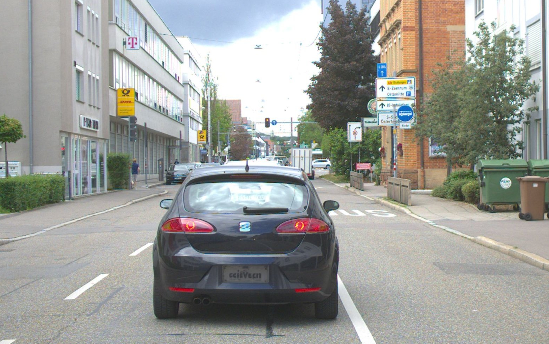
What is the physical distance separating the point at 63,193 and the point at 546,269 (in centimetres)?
2603

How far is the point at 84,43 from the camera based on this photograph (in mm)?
47673

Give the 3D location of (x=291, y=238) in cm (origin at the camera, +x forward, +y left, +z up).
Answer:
(1044, -15, -58)

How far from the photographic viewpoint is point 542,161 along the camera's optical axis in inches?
1290

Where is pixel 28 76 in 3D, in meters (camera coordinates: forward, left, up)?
(44.77, 9.12, 3.51)

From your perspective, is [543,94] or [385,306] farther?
[543,94]

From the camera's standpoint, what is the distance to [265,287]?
10437 millimetres

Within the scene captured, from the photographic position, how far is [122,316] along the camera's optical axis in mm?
11775

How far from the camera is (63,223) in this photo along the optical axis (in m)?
30.4

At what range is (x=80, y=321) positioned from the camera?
11.5 m

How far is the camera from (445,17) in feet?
174

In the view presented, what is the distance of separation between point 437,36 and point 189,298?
4374 centimetres

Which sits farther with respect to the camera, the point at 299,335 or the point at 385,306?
the point at 385,306

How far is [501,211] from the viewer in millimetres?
32983

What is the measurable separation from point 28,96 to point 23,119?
10.2 feet

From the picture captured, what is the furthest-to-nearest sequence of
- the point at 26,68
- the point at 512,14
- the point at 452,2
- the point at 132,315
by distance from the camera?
the point at 452,2 > the point at 26,68 > the point at 512,14 > the point at 132,315

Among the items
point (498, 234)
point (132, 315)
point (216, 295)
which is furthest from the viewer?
point (498, 234)

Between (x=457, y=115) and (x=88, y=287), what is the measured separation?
25991 mm

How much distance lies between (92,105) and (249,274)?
131ft

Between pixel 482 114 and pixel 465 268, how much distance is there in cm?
1882

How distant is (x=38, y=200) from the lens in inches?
1439

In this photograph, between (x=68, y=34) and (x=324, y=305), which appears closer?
(x=324, y=305)

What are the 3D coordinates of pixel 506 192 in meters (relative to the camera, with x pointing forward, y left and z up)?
(32.78, -6.34, -0.55)
